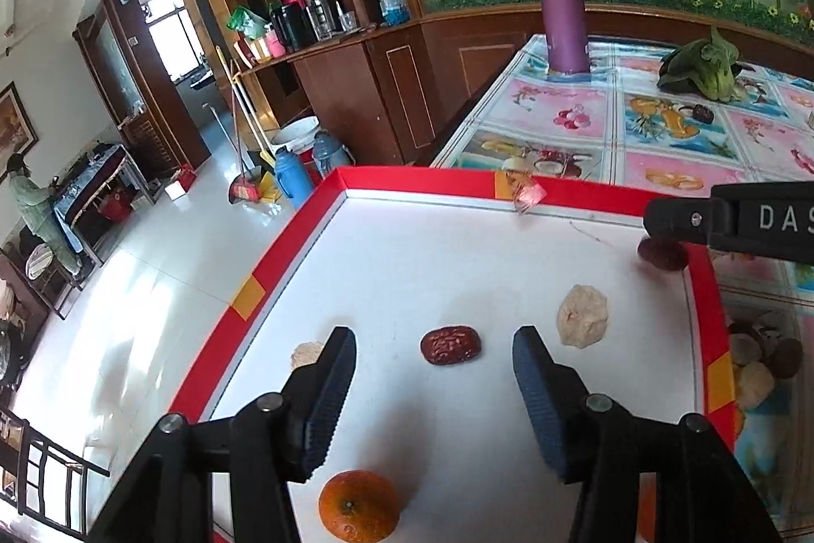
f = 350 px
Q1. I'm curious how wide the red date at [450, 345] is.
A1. 1.9 centimeters

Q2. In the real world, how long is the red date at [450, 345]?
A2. 2.8 centimeters

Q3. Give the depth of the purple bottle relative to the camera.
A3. 39.3 centimeters

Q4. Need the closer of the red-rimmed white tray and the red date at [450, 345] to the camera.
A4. The red date

